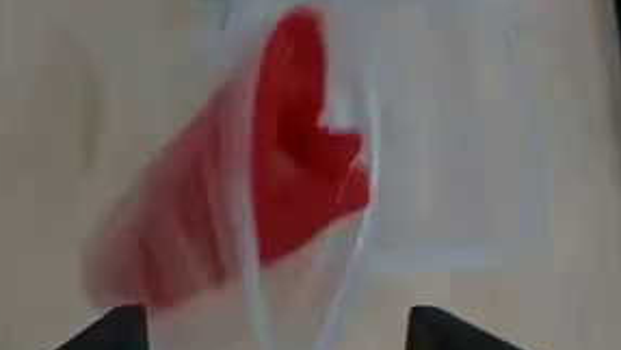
Question: Please report the distance between the lens and the point at (576, 119). (Unit: inches) Leave out the unit.
Answer: 20.5

Question: Is the point at (377, 238) farther from the camera than the point at (57, 65)?
Answer: yep

Question: Where along the depth axis is the point at (585, 301), counting from the camera (inches)? Leave out the unit.
Answer: 19.0

